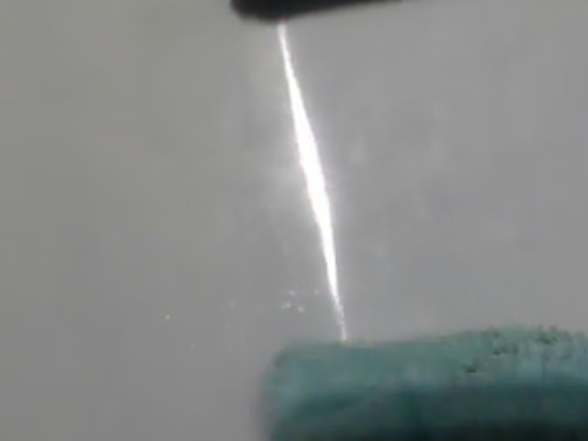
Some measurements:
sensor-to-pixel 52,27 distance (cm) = 24.8
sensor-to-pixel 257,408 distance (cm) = 24.0
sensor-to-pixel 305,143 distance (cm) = 24.5
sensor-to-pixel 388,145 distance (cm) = 24.4
